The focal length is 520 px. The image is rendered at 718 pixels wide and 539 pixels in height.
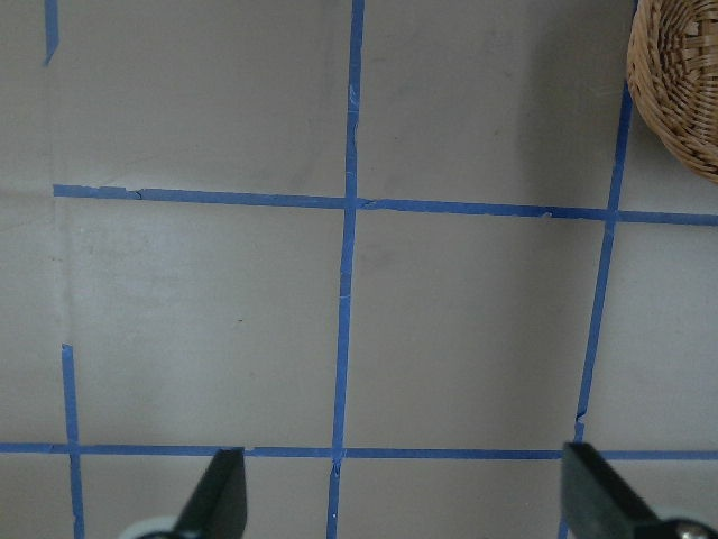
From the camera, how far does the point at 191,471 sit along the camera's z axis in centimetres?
50.0

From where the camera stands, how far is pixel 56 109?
1.395 feet

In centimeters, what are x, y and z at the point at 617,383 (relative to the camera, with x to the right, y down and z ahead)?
(25.0, 11.1, 50.8)

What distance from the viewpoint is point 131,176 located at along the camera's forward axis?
1.442 ft

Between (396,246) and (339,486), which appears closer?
(396,246)

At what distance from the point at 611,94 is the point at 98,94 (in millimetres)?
432

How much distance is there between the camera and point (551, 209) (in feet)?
1.533

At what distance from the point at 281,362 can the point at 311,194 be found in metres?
0.156

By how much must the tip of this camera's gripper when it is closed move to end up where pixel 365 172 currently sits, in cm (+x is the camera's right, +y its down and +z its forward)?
(-0.8, -14.1, 29.0)

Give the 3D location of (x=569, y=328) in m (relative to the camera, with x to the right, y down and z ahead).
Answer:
(0.196, 0.056, 0.493)

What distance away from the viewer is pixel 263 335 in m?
0.475

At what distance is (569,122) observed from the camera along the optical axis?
1.483 feet

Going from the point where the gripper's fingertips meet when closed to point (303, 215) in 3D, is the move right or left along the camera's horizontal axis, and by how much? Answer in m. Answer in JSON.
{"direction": "left", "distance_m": 0.062}

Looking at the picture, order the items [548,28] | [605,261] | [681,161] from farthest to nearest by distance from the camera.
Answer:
[605,261], [548,28], [681,161]

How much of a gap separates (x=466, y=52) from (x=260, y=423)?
0.379 m

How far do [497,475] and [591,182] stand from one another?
29.7cm

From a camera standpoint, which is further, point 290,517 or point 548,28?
point 290,517

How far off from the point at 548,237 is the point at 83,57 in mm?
421

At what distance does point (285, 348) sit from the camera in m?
0.480

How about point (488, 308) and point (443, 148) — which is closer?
point (443, 148)

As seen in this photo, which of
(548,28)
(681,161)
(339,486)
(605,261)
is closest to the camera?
(681,161)

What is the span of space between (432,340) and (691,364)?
259 mm

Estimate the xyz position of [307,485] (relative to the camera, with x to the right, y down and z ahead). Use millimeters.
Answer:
(-52, 211, 510)

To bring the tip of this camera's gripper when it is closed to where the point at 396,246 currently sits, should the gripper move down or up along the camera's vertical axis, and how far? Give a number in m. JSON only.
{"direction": "up", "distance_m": 0.078}

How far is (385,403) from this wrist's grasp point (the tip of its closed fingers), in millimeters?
344

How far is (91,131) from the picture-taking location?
0.430 m

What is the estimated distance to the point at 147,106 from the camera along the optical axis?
0.429 m
